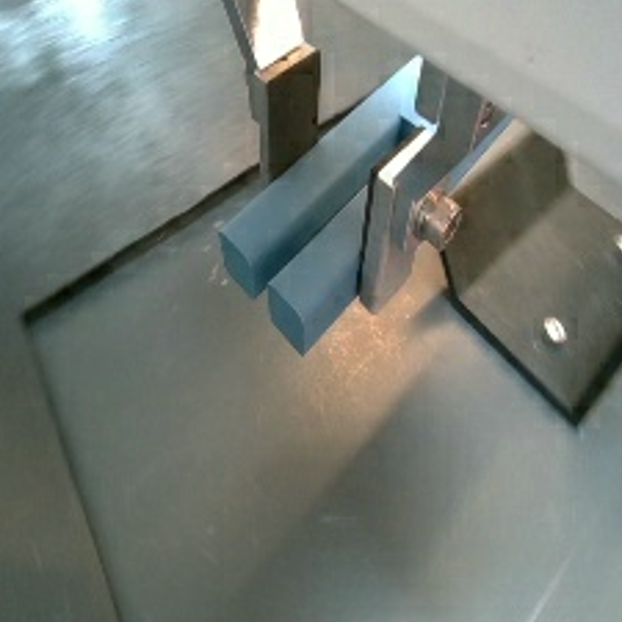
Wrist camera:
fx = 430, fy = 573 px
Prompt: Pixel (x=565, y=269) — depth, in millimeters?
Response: Roughly 258 millimeters from the viewpoint.

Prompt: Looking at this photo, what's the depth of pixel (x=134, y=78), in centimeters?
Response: 27.2 centimeters.

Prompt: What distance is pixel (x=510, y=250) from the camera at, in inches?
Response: The depth is 10.5 inches.

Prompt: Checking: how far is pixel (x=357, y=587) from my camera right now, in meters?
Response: Approximately 0.182 meters.

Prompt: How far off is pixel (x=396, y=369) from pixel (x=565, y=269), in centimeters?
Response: It's about 11.6 centimeters.

